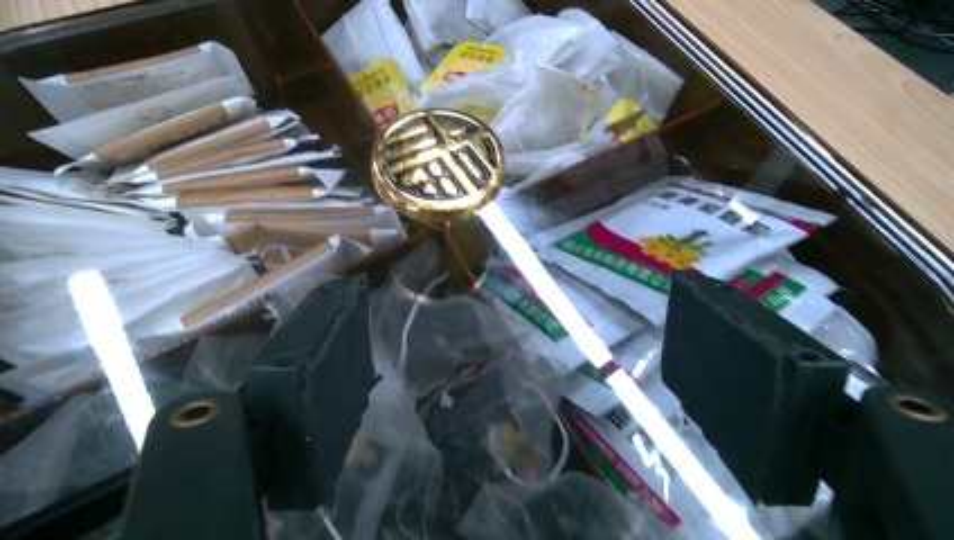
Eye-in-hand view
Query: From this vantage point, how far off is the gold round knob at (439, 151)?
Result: 12.2 centimetres
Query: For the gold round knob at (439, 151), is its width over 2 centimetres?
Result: Yes
